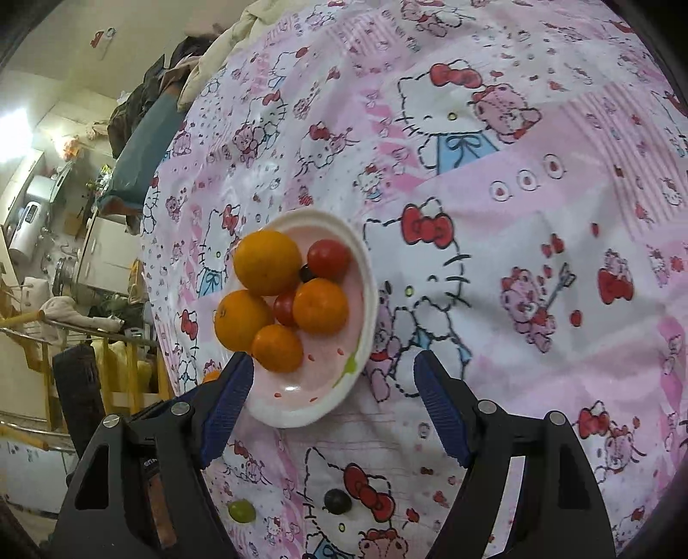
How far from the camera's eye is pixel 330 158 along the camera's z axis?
0.250m

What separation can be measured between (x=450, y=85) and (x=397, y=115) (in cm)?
6.2

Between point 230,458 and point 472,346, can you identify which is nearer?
point 472,346

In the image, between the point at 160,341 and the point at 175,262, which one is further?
the point at 160,341

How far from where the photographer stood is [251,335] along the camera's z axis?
0.233m

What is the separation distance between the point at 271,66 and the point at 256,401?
1.769ft

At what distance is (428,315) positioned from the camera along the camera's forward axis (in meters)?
0.161

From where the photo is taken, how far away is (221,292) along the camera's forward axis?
1.024 feet

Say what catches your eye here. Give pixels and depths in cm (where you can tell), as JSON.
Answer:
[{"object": "dark grape", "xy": [338, 501], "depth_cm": 16.2}, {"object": "green grape", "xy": [242, 511]}]

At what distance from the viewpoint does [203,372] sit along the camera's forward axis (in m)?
0.297

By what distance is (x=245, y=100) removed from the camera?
1.165ft

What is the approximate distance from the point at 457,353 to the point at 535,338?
0.051 m

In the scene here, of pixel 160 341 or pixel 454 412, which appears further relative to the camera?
pixel 160 341

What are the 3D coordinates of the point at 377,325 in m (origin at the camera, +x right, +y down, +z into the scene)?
(0.032, 0.028, 0.189)

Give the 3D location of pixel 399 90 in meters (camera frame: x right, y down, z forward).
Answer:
(0.068, -0.200, 0.210)

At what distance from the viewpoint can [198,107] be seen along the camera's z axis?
435mm

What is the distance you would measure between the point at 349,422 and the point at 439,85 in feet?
0.980

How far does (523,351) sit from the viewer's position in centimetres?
12.3
